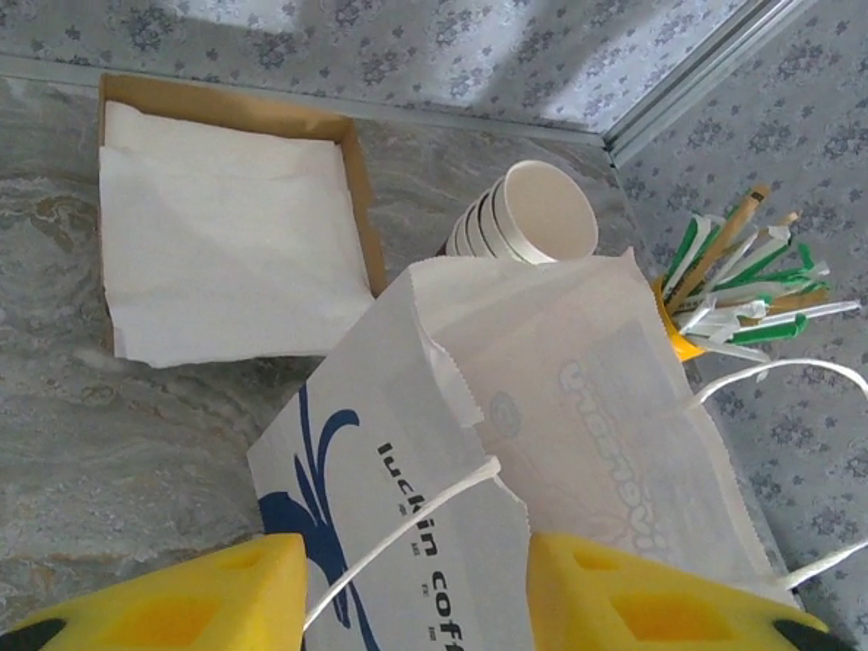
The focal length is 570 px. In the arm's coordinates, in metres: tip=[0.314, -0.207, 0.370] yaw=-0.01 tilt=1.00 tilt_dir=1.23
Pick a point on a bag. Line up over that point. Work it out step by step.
Bag: at (401, 498)
Where the gripper would land: (173, 623)
Error right in the picture ≈ 0.064 m
Error up in the picture ≈ 0.046 m
Picture right, in the arm's axes = (cos(yaw), sin(yaw)) = (cos(-0.01), sin(-0.01)) = (1.000, -0.010)
Picture up, in the arm's axes = (-sin(yaw), cos(yaw)) = (0.010, 1.000)
Move = error right * picture right + error up * picture up = 0.064 * (1.000, -0.010) + 0.046 * (0.010, 1.000) = (0.064, 0.045) m
New position = tip + move = (0.314, -0.207) + (0.064, 0.045) = (0.378, -0.162) m
Distance to move = sqrt(0.064^2 + 0.045^2) = 0.078 m
Lined up already (within 0.02 m)? 0.078 >= 0.02, so no
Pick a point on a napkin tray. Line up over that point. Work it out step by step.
Napkin tray: at (219, 234)
Where the gripper would land: (173, 623)
Error right in the picture ≈ -0.020 m (as if seen from straight overhead; perspective puts the point's pixel right of the landing spot)
Error up in the picture ≈ 0.286 m
Picture right, in the arm's axes = (cos(yaw), sin(yaw)) = (cos(-0.01), sin(-0.01)) = (1.000, -0.010)
Picture up, in the arm's axes = (-sin(yaw), cos(yaw)) = (0.010, 1.000)
Move = error right * picture right + error up * picture up = -0.020 * (1.000, -0.010) + 0.286 * (0.010, 1.000) = (-0.017, 0.286) m
New position = tip + move = (0.314, -0.207) + (-0.017, 0.286) = (0.297, 0.079) m
Distance to move = sqrt((-0.017)^2 + 0.286^2) = 0.287 m
Lined up already (within 0.02 m)? 0.287 >= 0.02, so no
